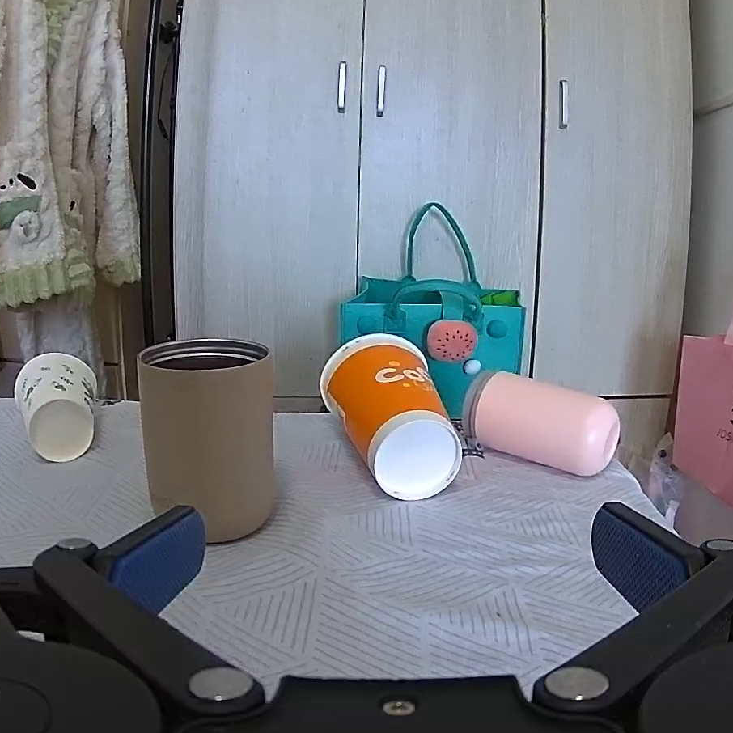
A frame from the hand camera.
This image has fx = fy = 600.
The photo shows the brown cup @ (202, 391), relative to the grey patterned cloth @ (480, 578), on the left.
The depth of the teal felt bag @ (404, 308) relative to the brown cup @ (202, 391), from the camera's perspective: farther.
The brown cup @ (202, 391), when compared with the orange paper cup @ (378, 384) in the photo, sits on the left.
the on-screen vertical direction for getting the grey patterned cloth @ (480, 578) to the orange paper cup @ (378, 384) is up
